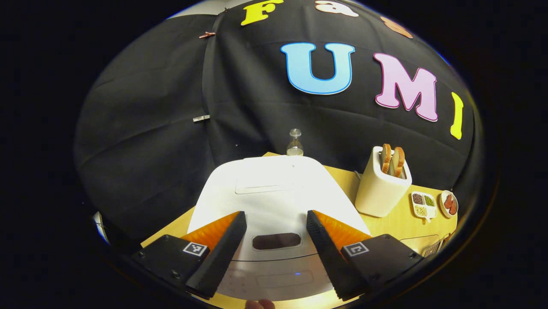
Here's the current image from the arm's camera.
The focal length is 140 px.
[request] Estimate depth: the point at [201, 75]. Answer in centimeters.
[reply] Roughly 62cm.
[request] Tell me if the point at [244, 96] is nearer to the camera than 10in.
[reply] no
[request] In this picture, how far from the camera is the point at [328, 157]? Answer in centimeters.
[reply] 61cm, roughly.
